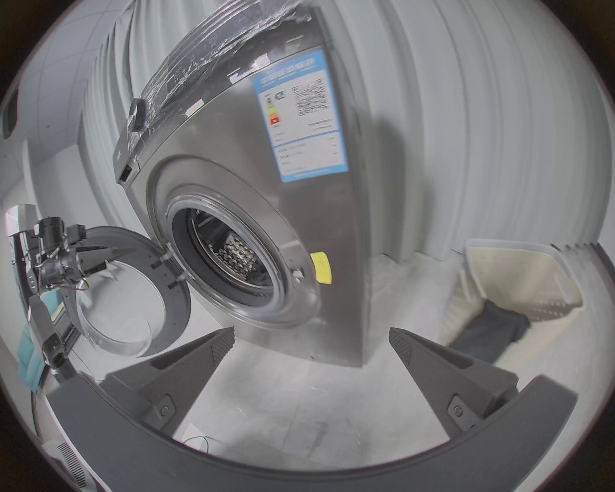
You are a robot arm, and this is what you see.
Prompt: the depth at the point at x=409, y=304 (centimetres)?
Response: 61.6

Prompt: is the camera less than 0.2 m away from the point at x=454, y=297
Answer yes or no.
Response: No.

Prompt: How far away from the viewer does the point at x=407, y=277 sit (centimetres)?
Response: 73.3

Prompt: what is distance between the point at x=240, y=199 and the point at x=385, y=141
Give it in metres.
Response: 0.633

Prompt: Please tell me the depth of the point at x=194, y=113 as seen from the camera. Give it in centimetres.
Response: 13.9

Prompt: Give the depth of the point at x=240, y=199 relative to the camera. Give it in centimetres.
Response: 20.8

